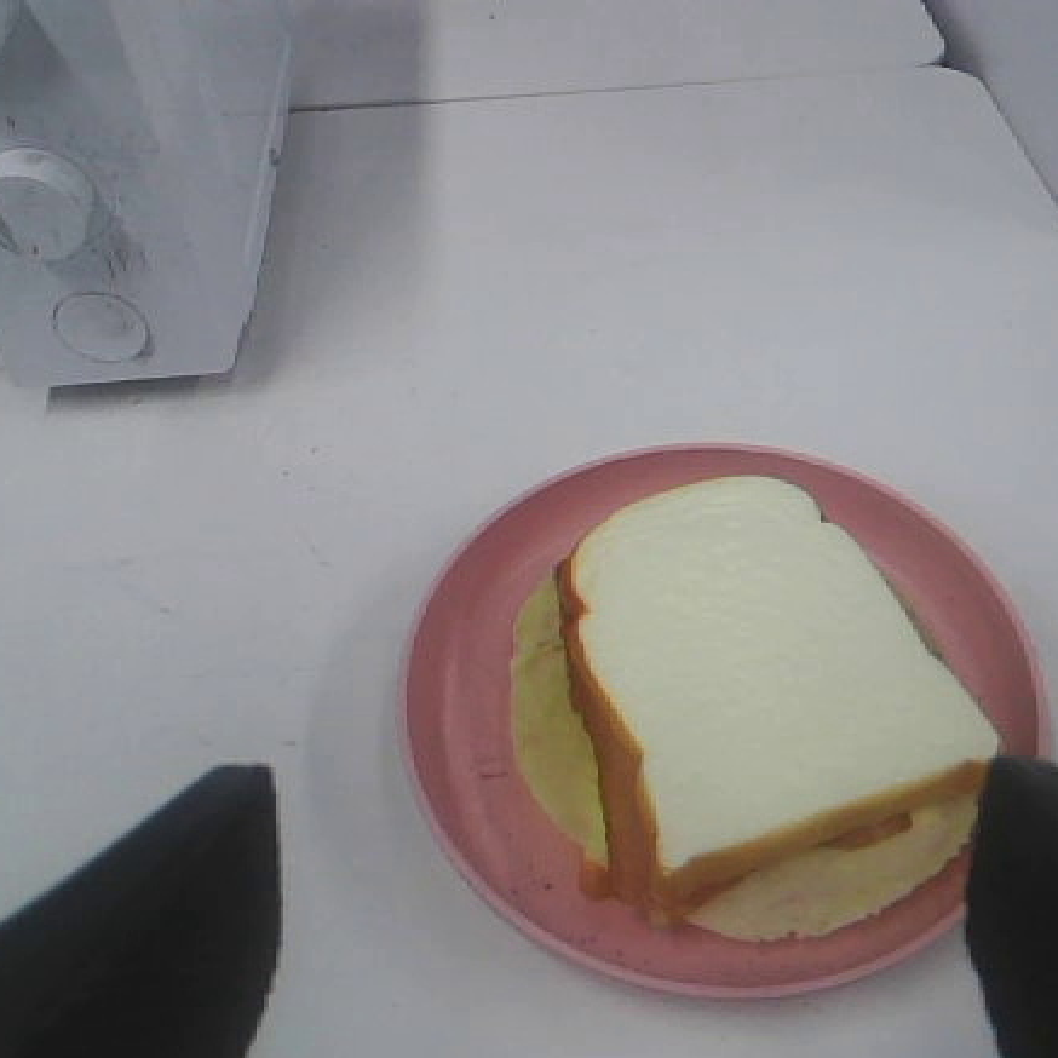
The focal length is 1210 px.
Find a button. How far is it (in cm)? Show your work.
Location: (100, 325)
Edges: (54, 328), (146, 328)
Size in the image = 146 - 54 = 92 px
Physical size ≈ 3.6 cm
Depth = focal length × physical size / size in the image = 1210 × 3.6 / 92 = 47.3 cm
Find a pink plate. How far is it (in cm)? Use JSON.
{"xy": [492, 829], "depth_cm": 38.9}
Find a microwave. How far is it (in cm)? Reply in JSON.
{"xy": [61, 158], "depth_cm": 43.7}
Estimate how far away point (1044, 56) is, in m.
0.628
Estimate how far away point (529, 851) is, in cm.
38.4
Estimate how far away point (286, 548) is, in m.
0.476
